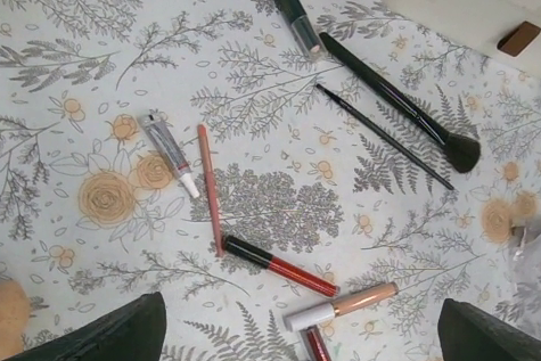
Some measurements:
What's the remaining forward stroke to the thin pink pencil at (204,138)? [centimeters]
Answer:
23.6
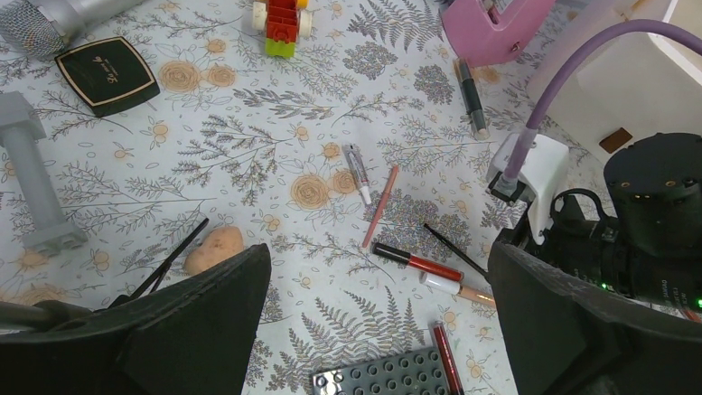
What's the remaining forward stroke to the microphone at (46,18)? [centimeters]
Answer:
26.1
